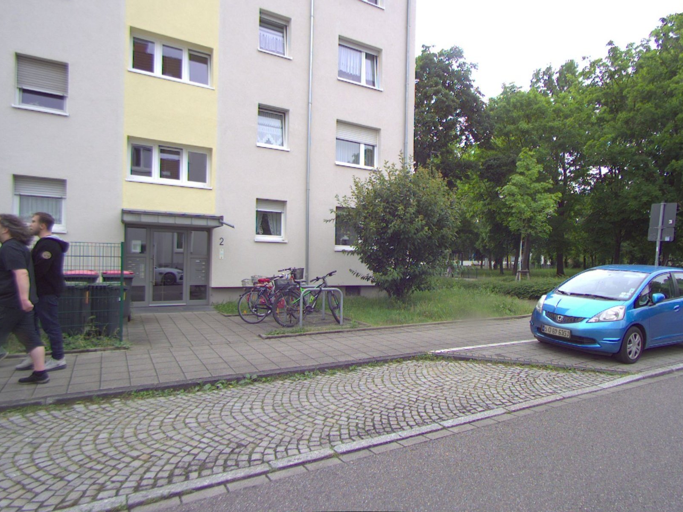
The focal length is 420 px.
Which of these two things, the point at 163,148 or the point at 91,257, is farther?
the point at 163,148

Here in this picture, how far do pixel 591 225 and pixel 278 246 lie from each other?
79.8 feet

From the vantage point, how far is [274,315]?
28.3ft

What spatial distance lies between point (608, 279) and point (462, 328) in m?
3.16

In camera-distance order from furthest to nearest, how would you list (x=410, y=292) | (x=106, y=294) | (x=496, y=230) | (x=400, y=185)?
1. (x=496, y=230)
2. (x=410, y=292)
3. (x=400, y=185)
4. (x=106, y=294)

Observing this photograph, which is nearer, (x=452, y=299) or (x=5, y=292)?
(x=5, y=292)

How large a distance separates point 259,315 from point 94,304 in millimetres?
3266

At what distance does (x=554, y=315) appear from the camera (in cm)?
697

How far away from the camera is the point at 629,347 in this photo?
21.3 feet

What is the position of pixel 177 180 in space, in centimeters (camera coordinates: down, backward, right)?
(-204, -1199, -457)

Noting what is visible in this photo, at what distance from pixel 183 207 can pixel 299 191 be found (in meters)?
3.46

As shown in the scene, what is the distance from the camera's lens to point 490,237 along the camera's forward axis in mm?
36534

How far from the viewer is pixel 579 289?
8.31m

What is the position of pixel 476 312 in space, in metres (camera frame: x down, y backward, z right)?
(1.36, -10.28, 3.35)

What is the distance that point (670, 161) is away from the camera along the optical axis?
20615 mm

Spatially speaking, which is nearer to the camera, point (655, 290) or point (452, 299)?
point (655, 290)

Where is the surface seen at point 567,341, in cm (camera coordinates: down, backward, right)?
(135, -671, 370)

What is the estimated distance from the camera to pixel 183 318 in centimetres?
938

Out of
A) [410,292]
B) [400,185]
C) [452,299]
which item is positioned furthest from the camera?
[410,292]

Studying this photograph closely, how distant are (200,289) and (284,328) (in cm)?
646

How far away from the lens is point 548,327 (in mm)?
6997

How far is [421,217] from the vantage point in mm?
10147

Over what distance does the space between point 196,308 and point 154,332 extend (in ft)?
10.8
